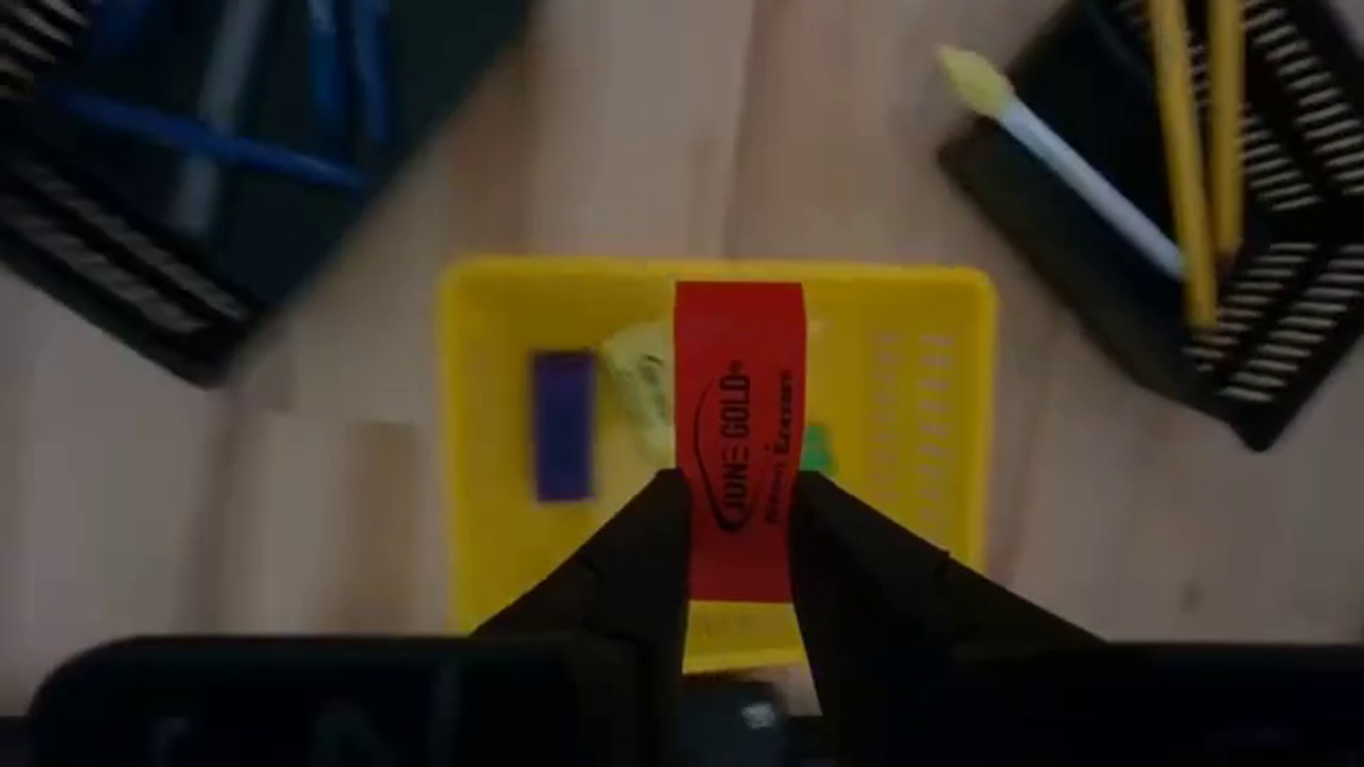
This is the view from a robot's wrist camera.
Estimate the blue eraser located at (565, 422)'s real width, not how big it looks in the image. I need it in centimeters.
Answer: 1.9cm
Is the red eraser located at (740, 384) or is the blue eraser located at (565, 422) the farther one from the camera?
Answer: The blue eraser
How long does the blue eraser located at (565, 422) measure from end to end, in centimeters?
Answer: 4.9cm
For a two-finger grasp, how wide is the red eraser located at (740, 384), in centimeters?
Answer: 1.8cm
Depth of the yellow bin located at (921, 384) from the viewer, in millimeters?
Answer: 228mm
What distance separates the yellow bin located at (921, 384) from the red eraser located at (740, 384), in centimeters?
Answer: 14.6cm
